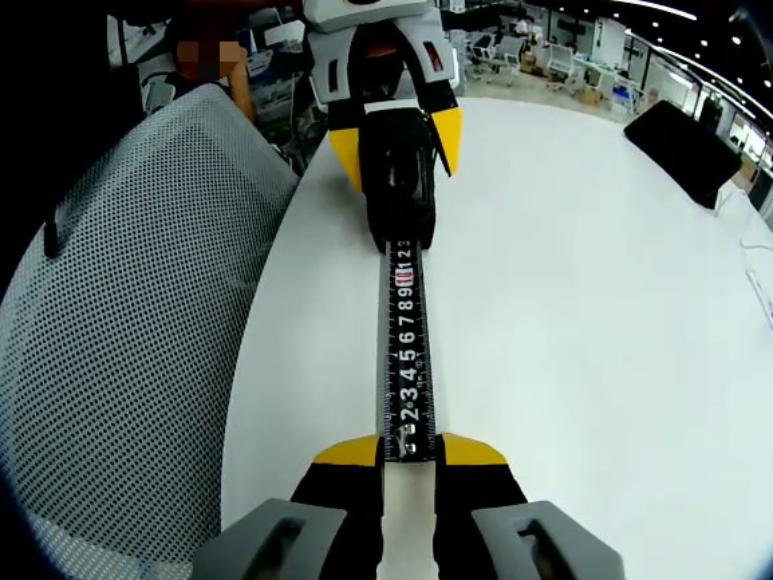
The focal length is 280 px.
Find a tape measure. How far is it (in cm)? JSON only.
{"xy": [409, 387], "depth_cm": 12.6}
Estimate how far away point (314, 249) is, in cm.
19.8
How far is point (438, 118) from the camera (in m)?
0.164
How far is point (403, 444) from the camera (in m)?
0.109
